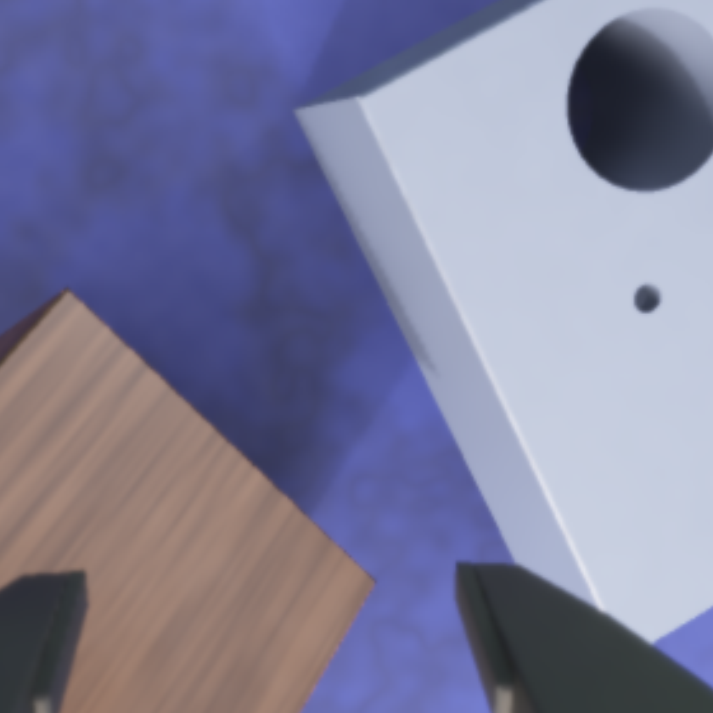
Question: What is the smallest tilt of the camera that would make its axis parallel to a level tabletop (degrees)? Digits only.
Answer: 72

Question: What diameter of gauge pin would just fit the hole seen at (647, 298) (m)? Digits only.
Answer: 0.004

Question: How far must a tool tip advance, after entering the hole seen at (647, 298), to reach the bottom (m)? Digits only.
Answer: 0.004

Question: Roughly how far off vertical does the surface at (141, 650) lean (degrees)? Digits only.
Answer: 60

